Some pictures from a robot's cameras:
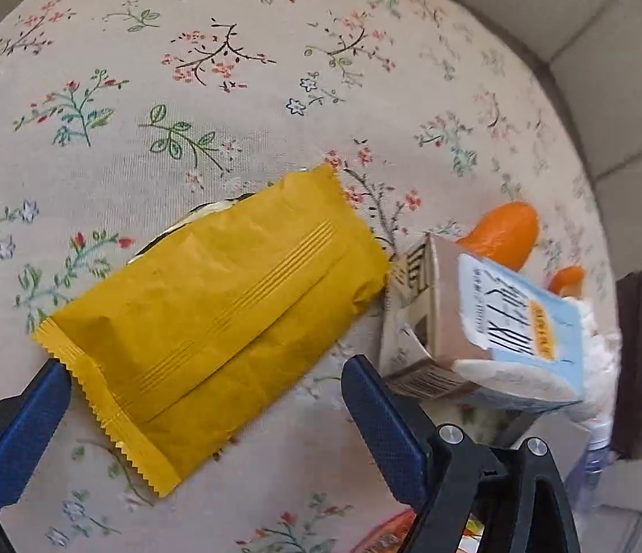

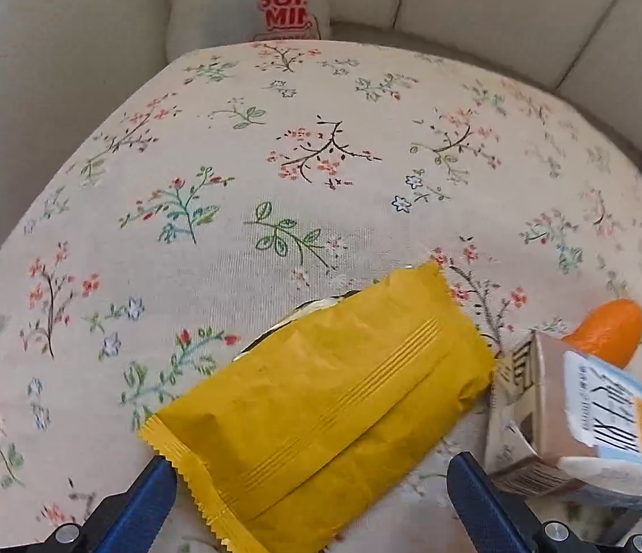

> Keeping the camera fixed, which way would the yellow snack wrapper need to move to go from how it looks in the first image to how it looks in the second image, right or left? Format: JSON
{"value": "right"}
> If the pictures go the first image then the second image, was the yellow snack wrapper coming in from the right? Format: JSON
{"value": "no"}
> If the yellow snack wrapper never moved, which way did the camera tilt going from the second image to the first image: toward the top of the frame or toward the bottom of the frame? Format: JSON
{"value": "toward the bottom of the frame"}
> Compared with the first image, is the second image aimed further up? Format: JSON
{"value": "yes"}
